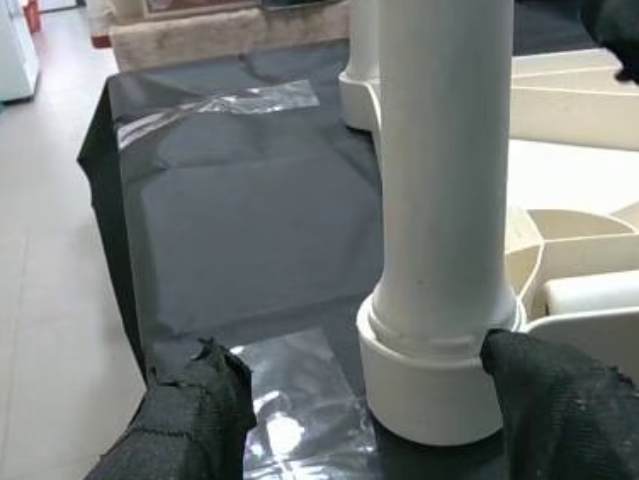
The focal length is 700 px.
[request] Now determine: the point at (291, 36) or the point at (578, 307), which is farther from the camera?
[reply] The point at (291, 36)
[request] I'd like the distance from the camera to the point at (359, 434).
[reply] Around 8.7 in
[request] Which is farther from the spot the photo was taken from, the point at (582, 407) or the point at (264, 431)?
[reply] The point at (264, 431)
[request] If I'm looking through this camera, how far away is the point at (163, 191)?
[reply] Around 17.1 in
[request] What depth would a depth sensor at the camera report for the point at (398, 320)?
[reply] Around 8.3 in
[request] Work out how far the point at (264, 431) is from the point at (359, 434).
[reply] Around 1.3 in
